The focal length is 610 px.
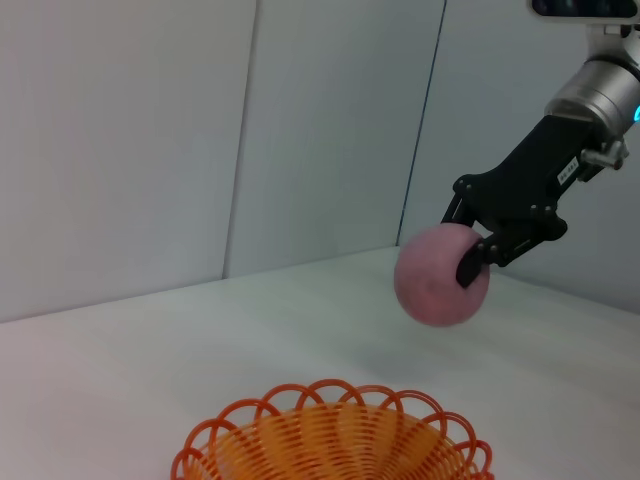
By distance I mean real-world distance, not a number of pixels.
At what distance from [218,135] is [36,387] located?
28.4 cm

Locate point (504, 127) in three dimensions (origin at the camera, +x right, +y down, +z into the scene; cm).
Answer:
(25.3, -15.3, 80.9)

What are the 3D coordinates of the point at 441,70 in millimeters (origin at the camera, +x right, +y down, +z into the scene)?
(177, -238, 843)

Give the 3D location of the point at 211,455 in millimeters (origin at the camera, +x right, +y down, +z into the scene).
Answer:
(-49, 103, 296)

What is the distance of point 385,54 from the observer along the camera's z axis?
0.747 metres

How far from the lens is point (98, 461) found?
1.066ft

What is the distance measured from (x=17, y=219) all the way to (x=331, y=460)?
291 millimetres

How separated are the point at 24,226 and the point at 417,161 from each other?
22.36 inches

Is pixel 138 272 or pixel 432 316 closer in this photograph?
pixel 432 316

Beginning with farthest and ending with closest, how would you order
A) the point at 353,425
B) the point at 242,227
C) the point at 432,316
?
the point at 242,227
the point at 432,316
the point at 353,425

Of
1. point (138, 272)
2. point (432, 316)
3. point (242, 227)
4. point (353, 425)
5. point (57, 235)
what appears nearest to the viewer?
point (353, 425)

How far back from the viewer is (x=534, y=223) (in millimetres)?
396

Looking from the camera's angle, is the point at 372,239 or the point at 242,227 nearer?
the point at 242,227

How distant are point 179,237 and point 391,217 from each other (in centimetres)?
38.8

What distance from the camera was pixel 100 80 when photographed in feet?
1.540

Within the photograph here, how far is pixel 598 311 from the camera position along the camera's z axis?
755mm

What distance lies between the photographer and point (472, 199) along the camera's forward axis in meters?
0.418

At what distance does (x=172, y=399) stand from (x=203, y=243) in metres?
0.233

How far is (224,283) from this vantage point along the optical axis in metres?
0.636

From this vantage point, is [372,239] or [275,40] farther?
[372,239]

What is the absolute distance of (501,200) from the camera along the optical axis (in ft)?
1.332

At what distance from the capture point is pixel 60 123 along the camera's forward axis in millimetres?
456

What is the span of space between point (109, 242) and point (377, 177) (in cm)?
40.6
